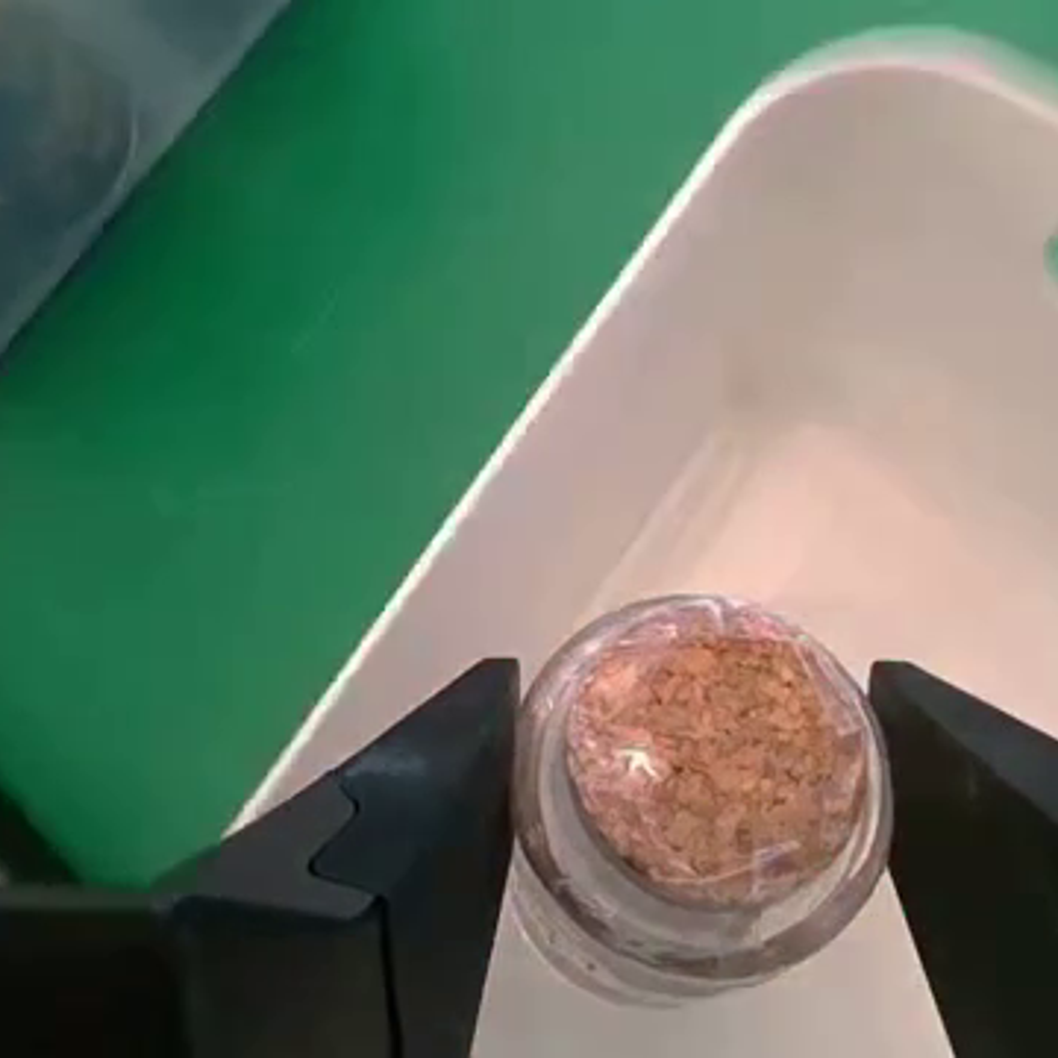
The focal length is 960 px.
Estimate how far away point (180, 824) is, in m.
0.200
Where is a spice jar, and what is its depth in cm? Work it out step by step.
Pixel: (700, 750)
Endpoints: (515, 800), (889, 800)
Span in pixels = 889 - 515 = 374 px
Real span ≈ 3.5 cm
Depth = focal length × real span / span in pixels = 960 × 3.5 / 374 = 9.0 cm
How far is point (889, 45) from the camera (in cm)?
20.0
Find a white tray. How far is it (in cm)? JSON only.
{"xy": [850, 430], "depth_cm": 19.1}
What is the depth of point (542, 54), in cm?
21.2
